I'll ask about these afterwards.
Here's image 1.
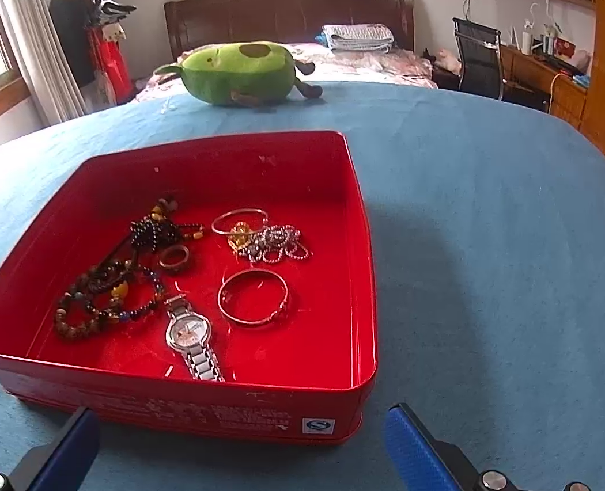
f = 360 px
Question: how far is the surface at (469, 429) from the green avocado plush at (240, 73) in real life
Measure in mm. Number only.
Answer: 524

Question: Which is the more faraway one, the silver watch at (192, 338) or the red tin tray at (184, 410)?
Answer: silver watch

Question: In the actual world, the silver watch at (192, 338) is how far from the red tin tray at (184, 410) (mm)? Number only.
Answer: 73

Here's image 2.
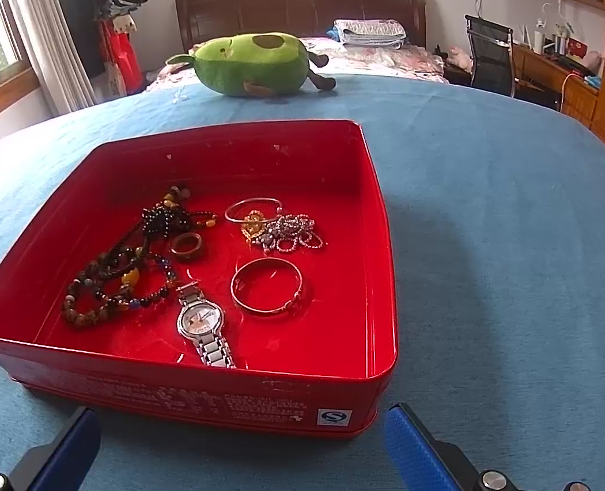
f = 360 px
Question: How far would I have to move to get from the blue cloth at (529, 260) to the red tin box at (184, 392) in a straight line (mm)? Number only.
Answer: 281

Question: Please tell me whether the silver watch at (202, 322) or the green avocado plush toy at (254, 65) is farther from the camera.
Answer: green avocado plush toy

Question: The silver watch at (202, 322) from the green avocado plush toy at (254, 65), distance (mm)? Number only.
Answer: 426

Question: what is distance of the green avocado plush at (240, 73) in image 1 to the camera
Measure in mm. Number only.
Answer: 494

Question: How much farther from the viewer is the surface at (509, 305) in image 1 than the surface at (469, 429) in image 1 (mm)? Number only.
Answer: 67

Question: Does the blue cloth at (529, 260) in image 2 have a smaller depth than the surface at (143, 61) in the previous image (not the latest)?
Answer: Yes

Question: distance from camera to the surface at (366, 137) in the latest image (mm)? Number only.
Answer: 406

